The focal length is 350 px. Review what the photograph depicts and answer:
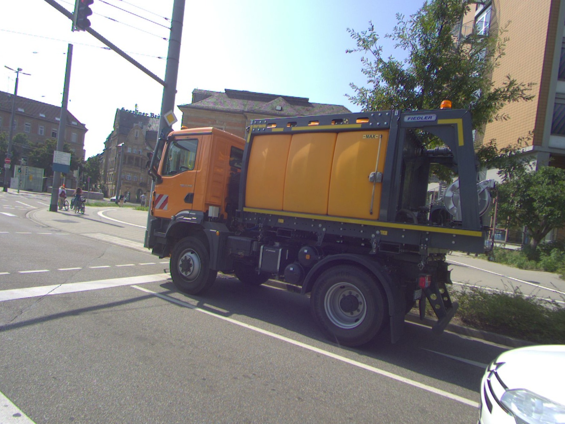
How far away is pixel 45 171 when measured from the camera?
71.7 m

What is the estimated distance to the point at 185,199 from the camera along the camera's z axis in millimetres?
6417

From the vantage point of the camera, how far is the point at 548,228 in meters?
23.0

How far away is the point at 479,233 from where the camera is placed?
13.1 feet

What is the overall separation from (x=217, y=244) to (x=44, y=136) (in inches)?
3594

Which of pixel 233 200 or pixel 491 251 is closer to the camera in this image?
pixel 491 251

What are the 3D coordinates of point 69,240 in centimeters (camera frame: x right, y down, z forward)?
(-712, 91, 1133)

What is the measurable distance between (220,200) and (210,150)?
92 cm

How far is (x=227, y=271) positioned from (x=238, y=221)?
1.06m

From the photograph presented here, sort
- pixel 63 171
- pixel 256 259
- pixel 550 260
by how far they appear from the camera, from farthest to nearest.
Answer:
1. pixel 63 171
2. pixel 550 260
3. pixel 256 259

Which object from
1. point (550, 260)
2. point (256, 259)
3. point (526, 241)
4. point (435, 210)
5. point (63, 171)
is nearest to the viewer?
point (256, 259)

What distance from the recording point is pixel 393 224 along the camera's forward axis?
444cm

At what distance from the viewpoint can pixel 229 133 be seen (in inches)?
268

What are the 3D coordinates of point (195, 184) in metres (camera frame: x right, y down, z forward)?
(-1.61, -0.48, 6.38)

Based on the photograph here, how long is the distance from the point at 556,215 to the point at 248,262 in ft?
69.4

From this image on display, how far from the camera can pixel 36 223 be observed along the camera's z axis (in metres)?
15.1

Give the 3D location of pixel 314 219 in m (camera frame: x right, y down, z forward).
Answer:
(0.45, 0.10, 5.06)

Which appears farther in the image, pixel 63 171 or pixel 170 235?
pixel 63 171

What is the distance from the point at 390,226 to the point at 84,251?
8452 mm

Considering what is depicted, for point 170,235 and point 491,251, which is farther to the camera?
point 170,235

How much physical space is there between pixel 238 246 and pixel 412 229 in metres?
2.76

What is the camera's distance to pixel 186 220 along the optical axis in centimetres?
623

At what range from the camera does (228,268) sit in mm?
6161
